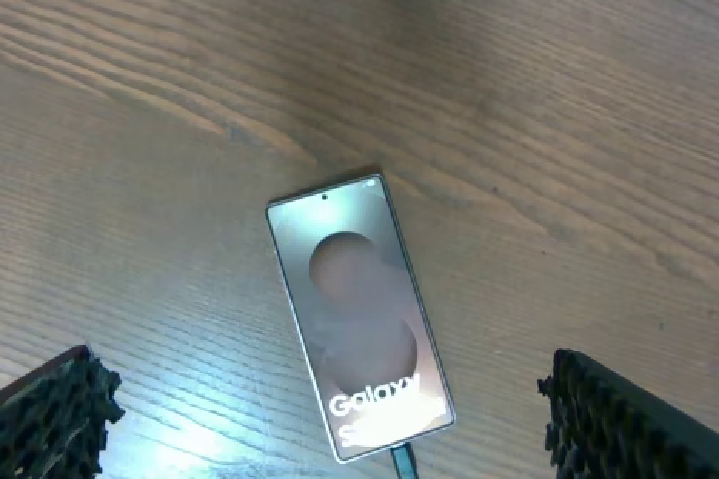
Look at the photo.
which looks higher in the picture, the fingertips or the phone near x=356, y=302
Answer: the phone near x=356, y=302
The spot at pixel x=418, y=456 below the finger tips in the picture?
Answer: yes
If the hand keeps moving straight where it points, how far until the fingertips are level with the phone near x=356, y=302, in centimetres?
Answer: 18.1 centimetres
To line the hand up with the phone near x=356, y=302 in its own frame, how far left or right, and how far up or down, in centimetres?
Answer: right: 1.0 centimetres / down: 12.1 centimetres
